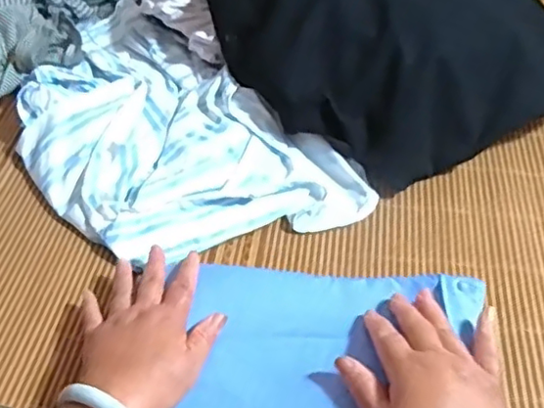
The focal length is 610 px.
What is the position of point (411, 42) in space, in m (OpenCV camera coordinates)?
(0.141, -0.166, 0.671)

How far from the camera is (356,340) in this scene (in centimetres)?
50.4

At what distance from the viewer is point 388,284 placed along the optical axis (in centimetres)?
54.3

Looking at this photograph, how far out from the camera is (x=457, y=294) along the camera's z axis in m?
0.521

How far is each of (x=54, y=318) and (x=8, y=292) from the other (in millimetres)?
58

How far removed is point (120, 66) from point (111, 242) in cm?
30.9

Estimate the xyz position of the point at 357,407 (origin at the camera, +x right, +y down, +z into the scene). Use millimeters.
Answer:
(62, 150, 453)

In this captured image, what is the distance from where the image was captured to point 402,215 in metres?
0.644

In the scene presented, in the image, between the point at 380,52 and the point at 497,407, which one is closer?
the point at 497,407

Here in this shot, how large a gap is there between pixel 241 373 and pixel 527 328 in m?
0.256

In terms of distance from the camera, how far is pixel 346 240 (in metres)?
0.622

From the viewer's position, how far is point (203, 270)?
543 millimetres

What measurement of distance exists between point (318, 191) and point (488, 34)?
24.2 cm

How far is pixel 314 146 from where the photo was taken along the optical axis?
2.218 ft

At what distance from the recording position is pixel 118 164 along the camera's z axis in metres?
0.642

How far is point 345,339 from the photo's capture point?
506 millimetres

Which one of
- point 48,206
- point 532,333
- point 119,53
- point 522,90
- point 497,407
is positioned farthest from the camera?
point 119,53

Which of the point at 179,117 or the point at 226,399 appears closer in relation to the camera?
the point at 226,399

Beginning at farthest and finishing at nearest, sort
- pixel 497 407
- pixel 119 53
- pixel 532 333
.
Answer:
pixel 119 53, pixel 532 333, pixel 497 407

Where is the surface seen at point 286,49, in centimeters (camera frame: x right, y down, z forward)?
(1.3, -16.3, 67.1)

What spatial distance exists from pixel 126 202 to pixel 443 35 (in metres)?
0.369

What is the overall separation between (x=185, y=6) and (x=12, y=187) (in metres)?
0.309

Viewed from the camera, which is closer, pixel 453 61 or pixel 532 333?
pixel 532 333
